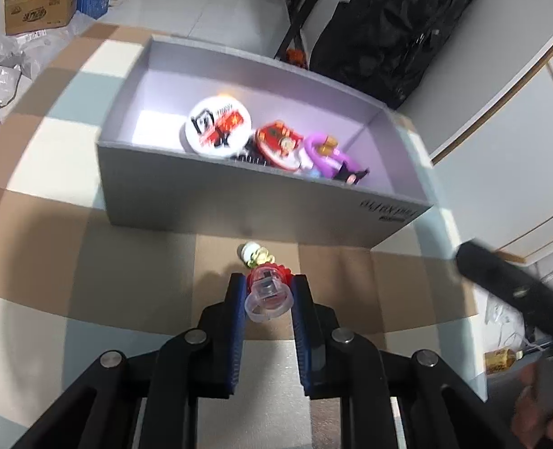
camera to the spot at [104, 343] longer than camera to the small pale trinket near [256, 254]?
no
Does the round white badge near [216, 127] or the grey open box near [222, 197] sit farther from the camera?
the round white badge
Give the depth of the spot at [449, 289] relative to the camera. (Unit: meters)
0.224 m
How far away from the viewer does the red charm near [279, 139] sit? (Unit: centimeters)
18.3 cm
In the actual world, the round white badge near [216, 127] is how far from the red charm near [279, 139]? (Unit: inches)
1.7 in
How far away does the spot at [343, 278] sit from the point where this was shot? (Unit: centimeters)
18.1 cm
